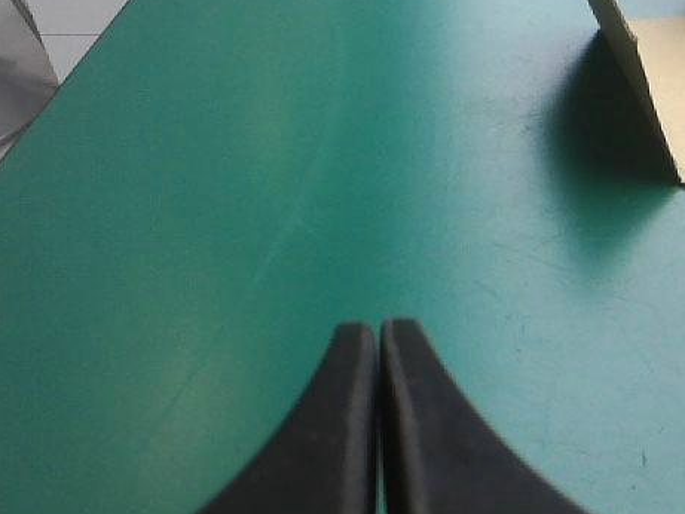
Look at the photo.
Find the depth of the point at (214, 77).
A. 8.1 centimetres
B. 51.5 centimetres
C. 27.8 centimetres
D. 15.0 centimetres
B. 51.5 centimetres

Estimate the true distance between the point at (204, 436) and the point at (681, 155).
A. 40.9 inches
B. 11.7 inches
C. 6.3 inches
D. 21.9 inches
B. 11.7 inches

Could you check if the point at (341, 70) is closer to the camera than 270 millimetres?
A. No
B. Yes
A. No

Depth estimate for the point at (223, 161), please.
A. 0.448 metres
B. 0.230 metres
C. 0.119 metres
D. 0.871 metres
A. 0.448 metres

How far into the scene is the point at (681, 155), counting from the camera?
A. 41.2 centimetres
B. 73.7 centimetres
A. 41.2 centimetres

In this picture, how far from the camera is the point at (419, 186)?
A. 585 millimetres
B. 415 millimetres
B. 415 millimetres

